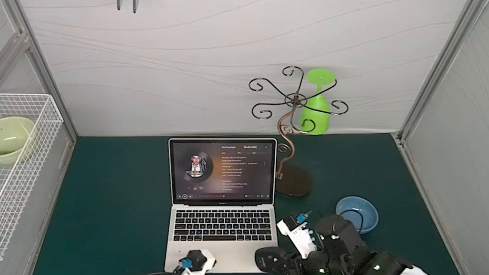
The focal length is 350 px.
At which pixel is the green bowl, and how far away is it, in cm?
(1, 141), 74.9 cm
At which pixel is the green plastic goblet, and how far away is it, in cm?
(314, 115), 98.0 cm
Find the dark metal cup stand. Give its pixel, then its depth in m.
(293, 181), 1.106 m
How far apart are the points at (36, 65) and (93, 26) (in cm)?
20.7
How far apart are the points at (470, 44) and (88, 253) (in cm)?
118.8
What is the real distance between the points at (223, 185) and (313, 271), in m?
0.402
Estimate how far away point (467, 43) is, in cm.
96.7
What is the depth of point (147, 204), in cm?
104.7
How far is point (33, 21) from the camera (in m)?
0.949
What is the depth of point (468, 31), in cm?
95.0
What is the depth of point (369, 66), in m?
1.074
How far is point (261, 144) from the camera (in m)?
0.982
